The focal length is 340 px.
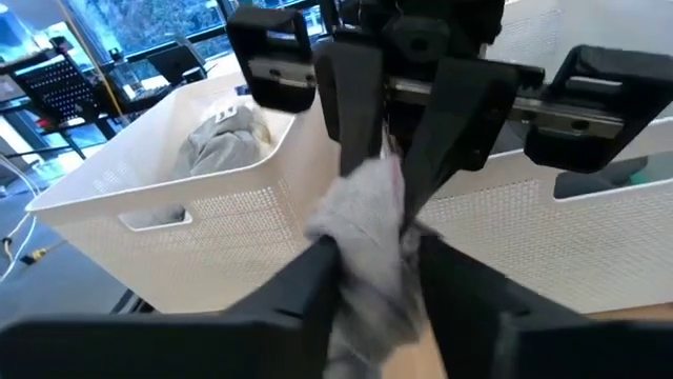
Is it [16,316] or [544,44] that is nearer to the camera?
[544,44]

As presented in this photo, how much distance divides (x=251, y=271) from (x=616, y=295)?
1.168 feet

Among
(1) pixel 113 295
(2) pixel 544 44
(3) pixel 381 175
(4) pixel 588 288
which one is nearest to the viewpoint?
(3) pixel 381 175

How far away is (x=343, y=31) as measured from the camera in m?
0.154

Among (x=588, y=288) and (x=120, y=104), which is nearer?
(x=588, y=288)

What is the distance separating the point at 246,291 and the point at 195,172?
17.9 cm

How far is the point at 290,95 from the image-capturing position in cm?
19.7

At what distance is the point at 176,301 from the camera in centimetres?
44.8

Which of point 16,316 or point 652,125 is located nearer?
point 652,125

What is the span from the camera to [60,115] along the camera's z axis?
2094 millimetres

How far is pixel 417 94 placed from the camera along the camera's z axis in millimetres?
156

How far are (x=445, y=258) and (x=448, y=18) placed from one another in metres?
0.114

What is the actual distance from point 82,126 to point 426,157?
104.09 inches

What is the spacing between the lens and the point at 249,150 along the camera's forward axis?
0.460 metres

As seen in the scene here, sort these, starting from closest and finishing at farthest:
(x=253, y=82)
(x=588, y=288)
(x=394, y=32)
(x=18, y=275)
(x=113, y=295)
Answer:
(x=394, y=32)
(x=253, y=82)
(x=588, y=288)
(x=113, y=295)
(x=18, y=275)

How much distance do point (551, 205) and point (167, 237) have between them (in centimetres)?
35.2

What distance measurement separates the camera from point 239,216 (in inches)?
12.99

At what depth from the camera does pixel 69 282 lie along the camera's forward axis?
2.145 m

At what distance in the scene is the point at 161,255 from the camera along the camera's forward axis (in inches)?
15.01

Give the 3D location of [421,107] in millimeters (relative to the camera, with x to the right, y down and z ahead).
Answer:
(39, -41, 164)

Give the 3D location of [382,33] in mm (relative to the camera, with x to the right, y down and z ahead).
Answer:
(19, -72, 153)

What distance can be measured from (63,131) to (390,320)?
2.787 meters

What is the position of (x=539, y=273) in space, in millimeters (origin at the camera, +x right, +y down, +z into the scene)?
(165, 66, 278)
